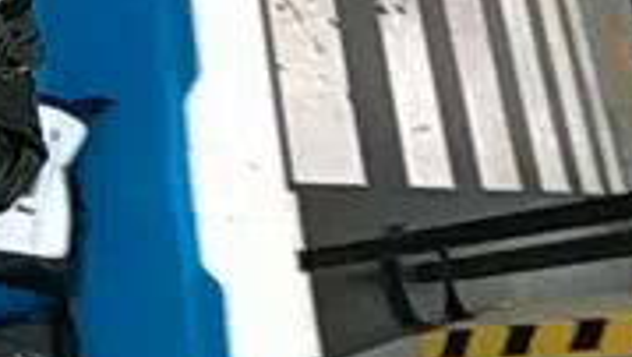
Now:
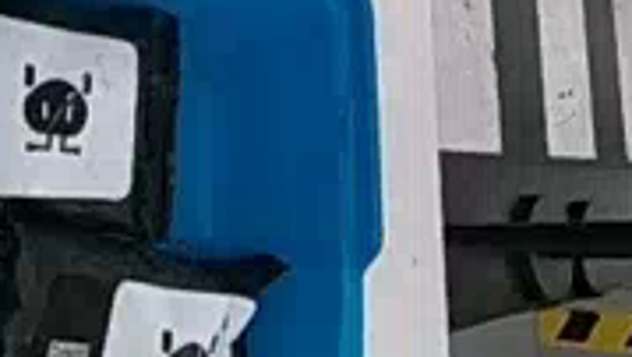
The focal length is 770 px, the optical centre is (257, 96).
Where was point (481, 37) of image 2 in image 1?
[335, 77]
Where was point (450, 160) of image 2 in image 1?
[313, 191]
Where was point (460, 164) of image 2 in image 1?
[325, 196]
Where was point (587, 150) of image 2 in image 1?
[445, 180]
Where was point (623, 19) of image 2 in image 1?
[464, 60]
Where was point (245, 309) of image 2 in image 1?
[73, 126]
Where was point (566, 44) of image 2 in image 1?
[415, 82]
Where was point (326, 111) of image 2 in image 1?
out of view
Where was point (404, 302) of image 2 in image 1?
[246, 198]
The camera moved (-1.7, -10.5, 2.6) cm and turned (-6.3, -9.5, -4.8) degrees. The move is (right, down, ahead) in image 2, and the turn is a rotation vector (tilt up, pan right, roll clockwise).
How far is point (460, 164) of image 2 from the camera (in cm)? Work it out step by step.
In image 1: (325, 196)
Lens distortion: small
Corrected for the turn = (325, 196) rotated by (6.3, 9.5, 4.8) degrees = (450, 123)
Parallax in y = 123 - 164 = -41 px
Pixels from centre = 123 - 96 = 27 px
Depth = (focal length · move down - pixels from centre · move ahead) / parallax = (770 · (-10.5) - 27 · 2.6) / (-41) = (-8085 - 70.2) / (-41) = -8155.2 / (-41) = 198.9 cm
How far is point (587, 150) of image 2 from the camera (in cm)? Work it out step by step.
In image 1: (445, 180)
Lens distortion: small
Corrected for the turn = (445, 180) rotated by (6.3, 9.5, 4.8) degrees = (581, 119)
Parallax in y = 119 - 150 = -31 px
Pixels from centre = 119 - 96 = 23 px
Depth = (focal length · move down - pixels from centre · move ahead) / parallax = (770 · (-10.5) - 23 · 2.6) / (-31) = (-8085 - 59.8) / (-31) = -8144.8 / (-31) = 262.7 cm
